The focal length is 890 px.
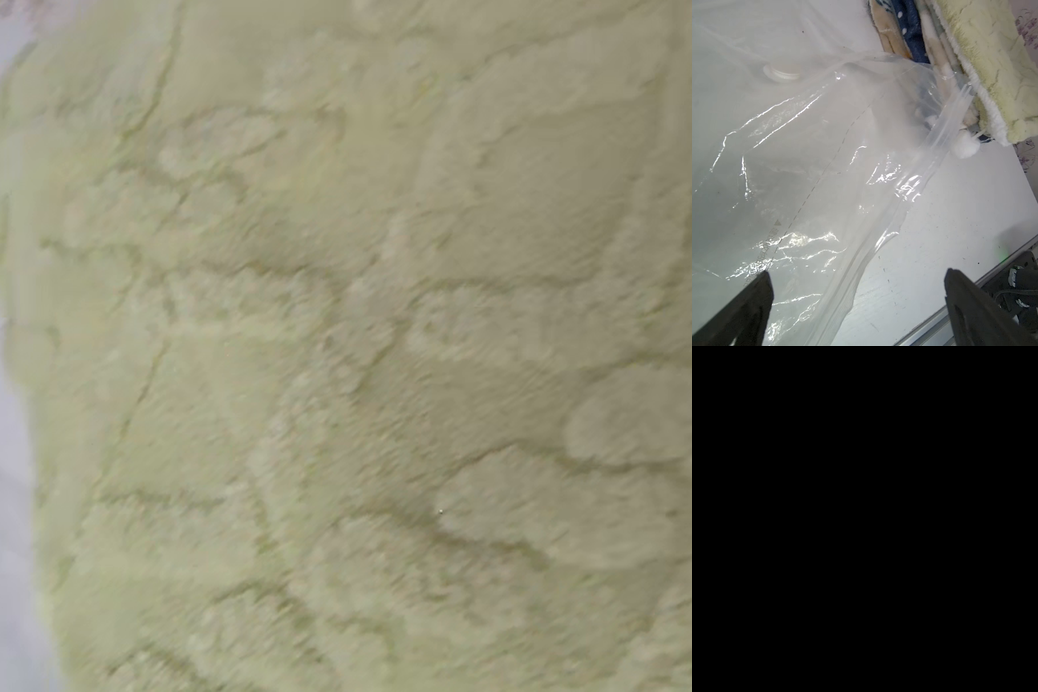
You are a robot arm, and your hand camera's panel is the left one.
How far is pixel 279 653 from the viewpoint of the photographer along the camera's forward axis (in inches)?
8.53

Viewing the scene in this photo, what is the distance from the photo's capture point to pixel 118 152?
0.994 feet

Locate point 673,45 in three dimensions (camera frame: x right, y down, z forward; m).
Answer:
(0.075, -0.063, 0.207)

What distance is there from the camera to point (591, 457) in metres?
0.194

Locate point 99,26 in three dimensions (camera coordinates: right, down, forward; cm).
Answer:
(-8.4, -10.1, 32.5)

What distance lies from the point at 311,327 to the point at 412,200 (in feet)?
0.137

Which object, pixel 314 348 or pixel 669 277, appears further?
pixel 314 348

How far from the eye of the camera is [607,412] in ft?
0.638

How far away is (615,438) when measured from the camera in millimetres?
191

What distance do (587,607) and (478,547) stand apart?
1.14 inches

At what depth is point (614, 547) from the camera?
0.185 meters

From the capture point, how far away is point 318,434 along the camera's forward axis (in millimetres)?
233

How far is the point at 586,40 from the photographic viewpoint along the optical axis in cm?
22.0

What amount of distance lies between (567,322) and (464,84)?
0.071 meters

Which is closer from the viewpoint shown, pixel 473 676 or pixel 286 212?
pixel 473 676

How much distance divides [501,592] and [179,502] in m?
0.099

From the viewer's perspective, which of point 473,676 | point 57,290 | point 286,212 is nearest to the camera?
point 473,676

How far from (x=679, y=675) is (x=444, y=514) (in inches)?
2.49

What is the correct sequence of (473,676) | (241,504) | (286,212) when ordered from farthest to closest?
(286,212)
(241,504)
(473,676)

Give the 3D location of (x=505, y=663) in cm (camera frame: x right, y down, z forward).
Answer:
(3.5, 6.5, 18.8)

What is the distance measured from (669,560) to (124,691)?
148 millimetres

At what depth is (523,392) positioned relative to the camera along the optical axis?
0.687ft

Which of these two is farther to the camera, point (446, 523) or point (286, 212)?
point (286, 212)
